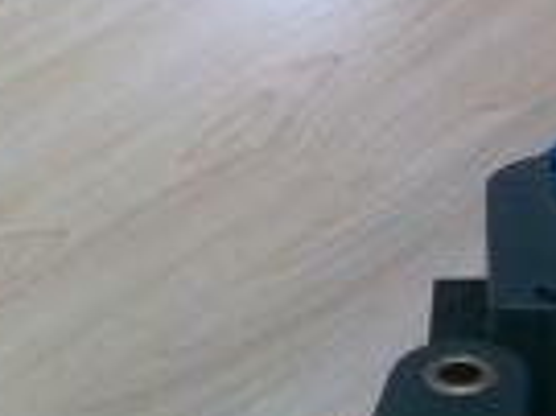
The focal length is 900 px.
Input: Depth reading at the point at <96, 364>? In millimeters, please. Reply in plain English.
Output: Relative to the camera, the point at <96, 364> sits at a depth of 238 mm.
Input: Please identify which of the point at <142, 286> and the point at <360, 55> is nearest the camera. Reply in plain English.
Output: Between the point at <142, 286> and the point at <360, 55>, the one closer to the camera is the point at <142, 286>.
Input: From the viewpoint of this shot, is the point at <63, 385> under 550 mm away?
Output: Yes.
